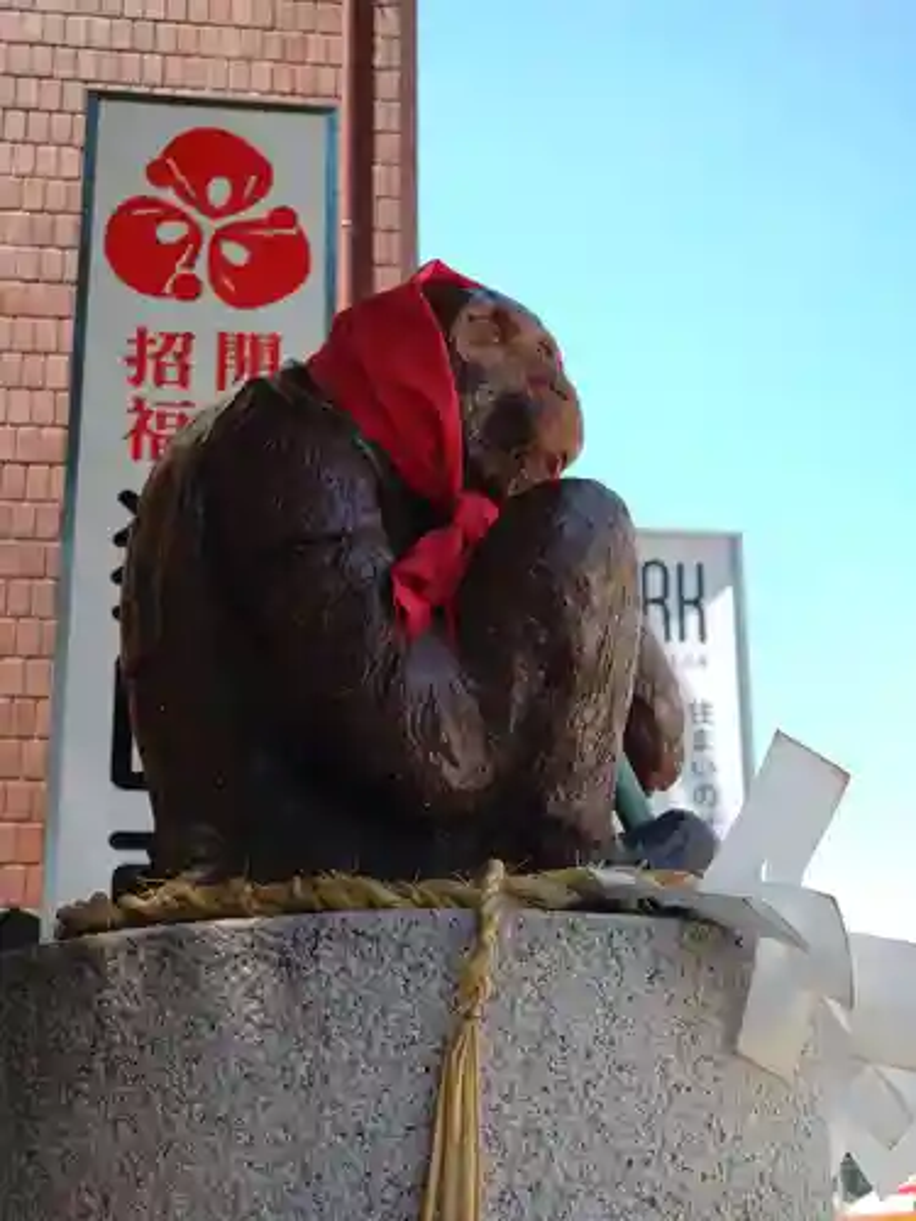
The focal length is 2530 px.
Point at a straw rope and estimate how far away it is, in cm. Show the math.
Pixel: (326, 897)
Edges: (57, 916), (687, 882)
Apparent size = √((687 − 57)² + (916 − 882)²) = 631 px
Real size ≈ 64.3 cm
Depth = focal length × real size ÷ apparent size = 2530 × 64.3 ÷ 631 = 257.8 cm
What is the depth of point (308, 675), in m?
2.750
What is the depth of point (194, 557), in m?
2.861
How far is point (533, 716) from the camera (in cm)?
280.5
